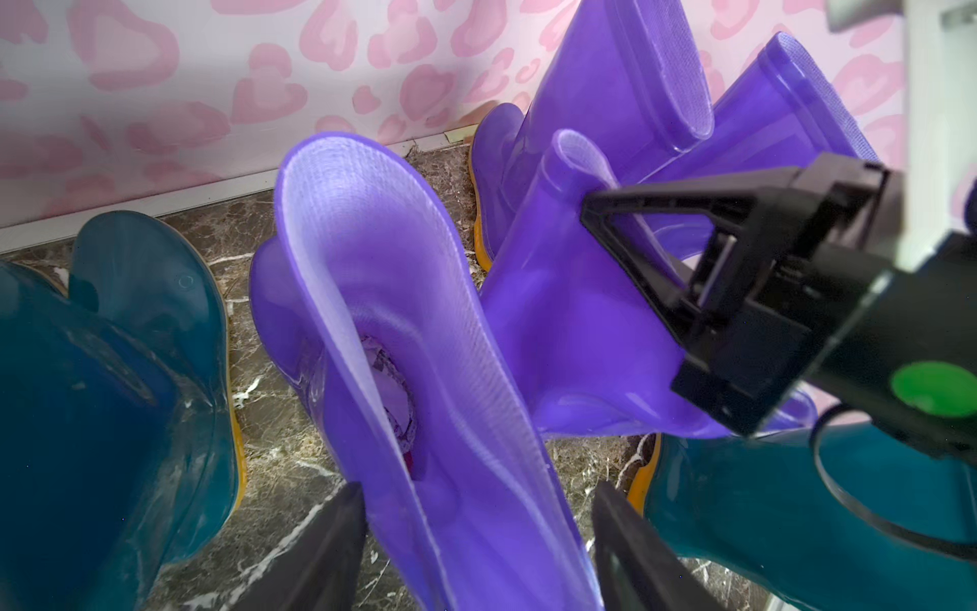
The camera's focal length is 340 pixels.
How far must you still advance to be level with the dark teal rain boot near column 741, row 505?
a. 298 millimeters
b. 139 millimeters
c. 641 millimeters
d. 65 millimeters
-> b
Forward gap along the tool axis between gripper tips and the purple boot near column 622, row 87?
a. 367 millimeters
b. 184 millimeters
-> b
What's the sideways correction so the jaws line up with the purple boot near column 622, row 87?
a. left by 91 millimeters
b. right by 91 millimeters
-> b
